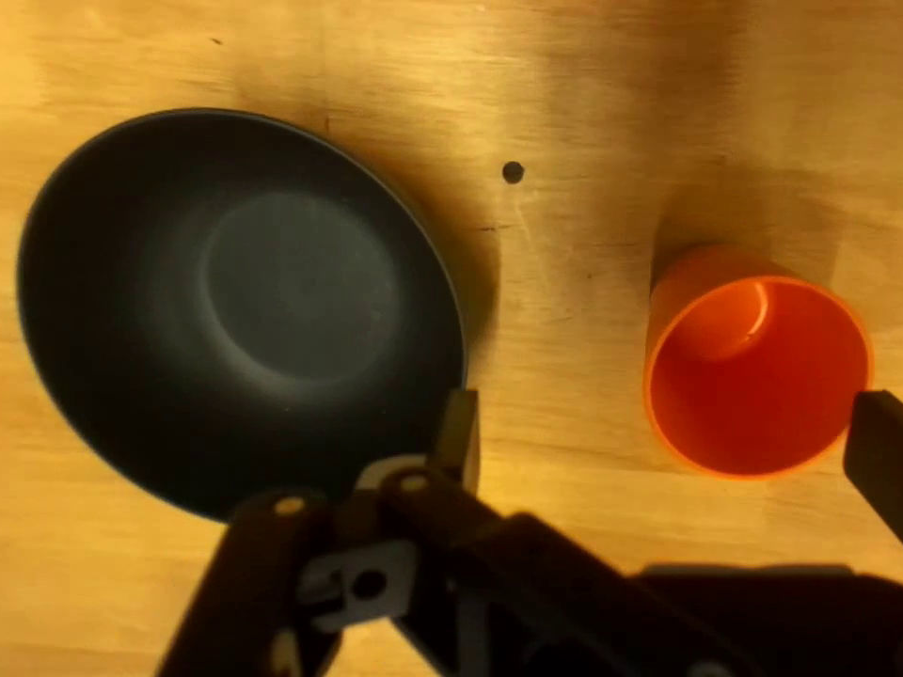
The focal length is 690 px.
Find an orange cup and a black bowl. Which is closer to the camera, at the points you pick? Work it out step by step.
Orange cup: pixel (756, 377), depth: about 29.0 cm
Black bowl: pixel (291, 283), depth: about 32.4 cm
Compare the depths: 29.0 < 32.4
Answer: orange cup
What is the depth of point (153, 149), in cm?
26.0
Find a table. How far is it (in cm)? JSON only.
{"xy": [555, 377], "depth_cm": 33.9}
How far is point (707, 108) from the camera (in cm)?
28.7
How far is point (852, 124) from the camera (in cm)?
28.6
